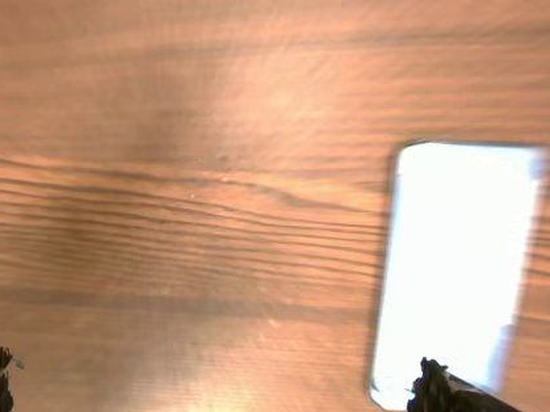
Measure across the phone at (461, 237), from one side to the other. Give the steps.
True size: about 13.3 cm
Edges: (447, 363), (473, 143)
Size in the image = sqrt((473 - 447)^2 + (363 - 143)^2) = 222 px
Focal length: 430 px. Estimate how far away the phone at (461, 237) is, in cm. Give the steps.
Distance = focal length * true size / size in the image = 430 * 13.3 / 222 = 25.8 cm
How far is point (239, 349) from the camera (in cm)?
25.6
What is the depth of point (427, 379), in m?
0.09
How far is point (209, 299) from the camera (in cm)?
24.9
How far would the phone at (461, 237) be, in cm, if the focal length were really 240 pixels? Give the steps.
Distance = focal length * true size / size in the image = 240 * 13.3 / 222 = 14.4 cm
